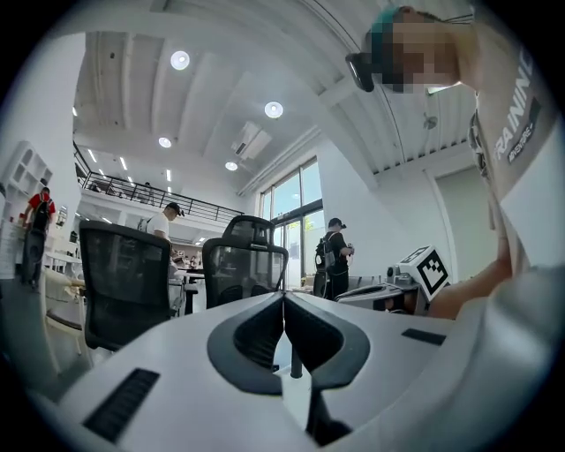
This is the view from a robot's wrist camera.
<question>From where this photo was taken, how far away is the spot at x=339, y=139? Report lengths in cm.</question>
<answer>144.0 centimetres</answer>
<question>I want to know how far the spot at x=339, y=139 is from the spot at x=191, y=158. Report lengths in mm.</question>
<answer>6627 millimetres</answer>
